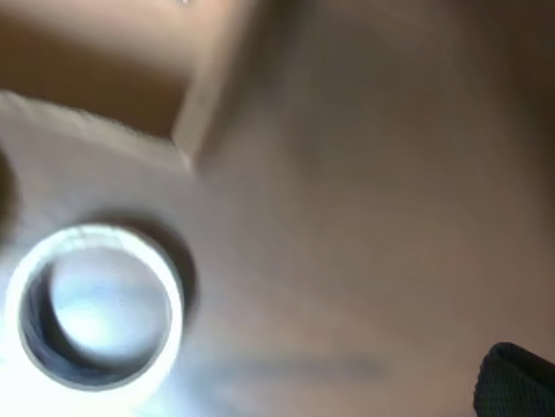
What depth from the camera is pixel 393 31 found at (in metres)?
0.299

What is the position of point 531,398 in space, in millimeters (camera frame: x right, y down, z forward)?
(38, 28, 84)

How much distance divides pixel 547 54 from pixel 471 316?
0.500 feet

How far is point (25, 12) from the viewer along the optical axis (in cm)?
27.7

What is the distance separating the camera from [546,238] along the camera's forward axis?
1.017ft

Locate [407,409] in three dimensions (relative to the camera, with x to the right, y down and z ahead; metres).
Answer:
(0.071, 0.112, 0.305)

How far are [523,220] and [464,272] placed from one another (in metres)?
0.044

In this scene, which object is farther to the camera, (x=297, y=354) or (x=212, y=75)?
(x=297, y=354)

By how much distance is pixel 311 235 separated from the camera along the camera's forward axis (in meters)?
0.297

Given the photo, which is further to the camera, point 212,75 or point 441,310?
point 441,310

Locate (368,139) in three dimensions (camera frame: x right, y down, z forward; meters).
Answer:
(0.050, -0.039, 0.299)

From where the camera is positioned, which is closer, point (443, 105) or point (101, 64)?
point (101, 64)

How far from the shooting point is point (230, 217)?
0.293 m

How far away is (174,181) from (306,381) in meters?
0.133

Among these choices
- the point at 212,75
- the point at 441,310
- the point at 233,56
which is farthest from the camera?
the point at 441,310

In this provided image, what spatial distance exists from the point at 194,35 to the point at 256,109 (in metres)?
0.054

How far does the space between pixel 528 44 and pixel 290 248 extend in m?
0.175

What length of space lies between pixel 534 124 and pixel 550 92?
2.0 cm

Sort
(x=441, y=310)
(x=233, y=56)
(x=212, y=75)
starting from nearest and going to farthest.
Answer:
1. (x=212, y=75)
2. (x=233, y=56)
3. (x=441, y=310)

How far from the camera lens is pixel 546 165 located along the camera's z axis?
30.9cm

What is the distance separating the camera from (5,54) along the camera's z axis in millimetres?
277

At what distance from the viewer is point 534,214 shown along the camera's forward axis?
1.014ft

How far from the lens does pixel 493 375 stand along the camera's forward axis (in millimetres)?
95
